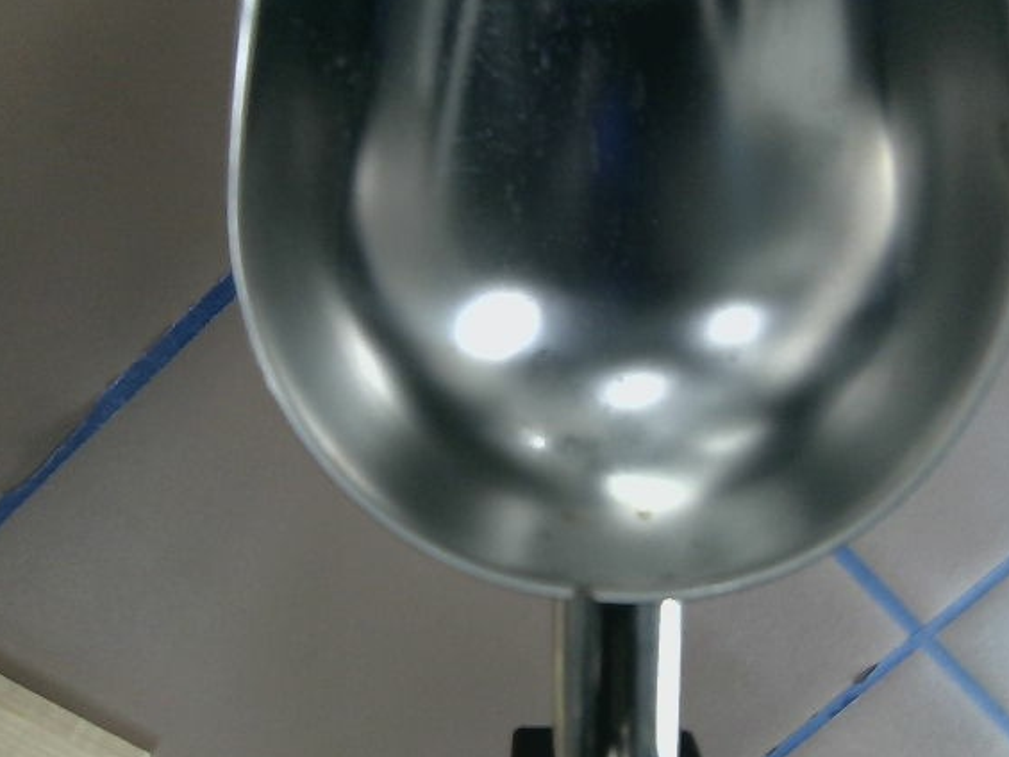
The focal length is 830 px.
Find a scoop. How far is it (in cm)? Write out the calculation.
Pixel: (629, 204)
Opposite edges: (250, 333), (1002, 333)
Span in the image = 1002 − 250 = 752 px
Actual span ≈ 8.9 cm
Distance from the camera = focal length × actual span ÷ span in the image = 830 × 8.9 ÷ 752 = 9.8 cm
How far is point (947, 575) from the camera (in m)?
0.445
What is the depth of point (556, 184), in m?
0.096
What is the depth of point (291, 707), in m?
0.421
